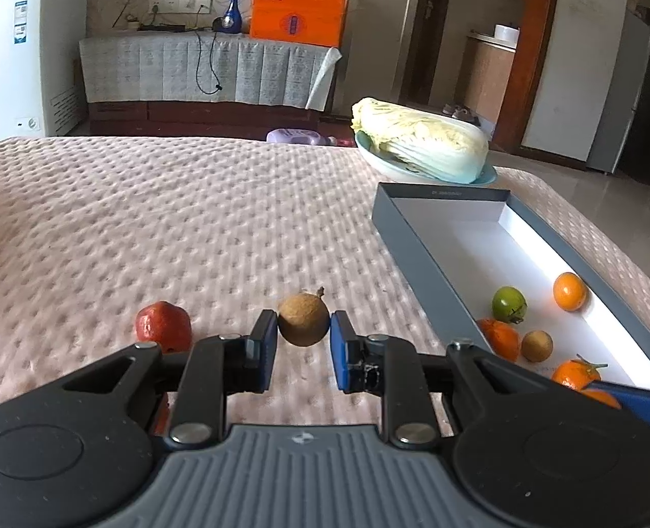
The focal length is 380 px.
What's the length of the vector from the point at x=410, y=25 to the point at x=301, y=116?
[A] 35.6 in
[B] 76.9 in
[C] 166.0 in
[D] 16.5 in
A

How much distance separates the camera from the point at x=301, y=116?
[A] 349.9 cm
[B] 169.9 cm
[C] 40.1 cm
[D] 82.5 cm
B

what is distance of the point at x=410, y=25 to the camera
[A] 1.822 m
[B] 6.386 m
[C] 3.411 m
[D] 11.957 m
A

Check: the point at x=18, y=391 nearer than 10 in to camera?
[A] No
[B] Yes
B

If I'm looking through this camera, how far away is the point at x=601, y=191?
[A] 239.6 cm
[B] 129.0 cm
A

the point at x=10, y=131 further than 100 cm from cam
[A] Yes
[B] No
A

